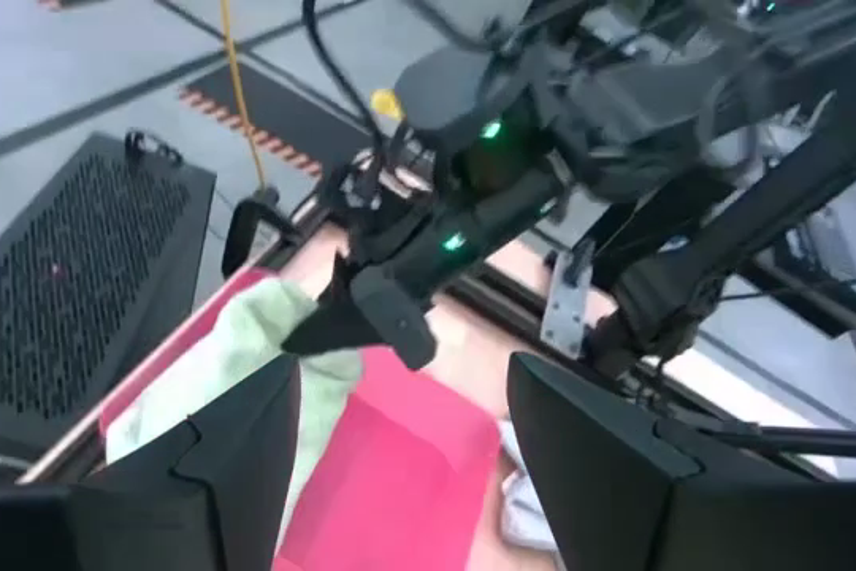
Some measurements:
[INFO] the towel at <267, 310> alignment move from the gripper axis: left by 2.9 inches / down by 3.0 inches
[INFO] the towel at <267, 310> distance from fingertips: 9.9 inches
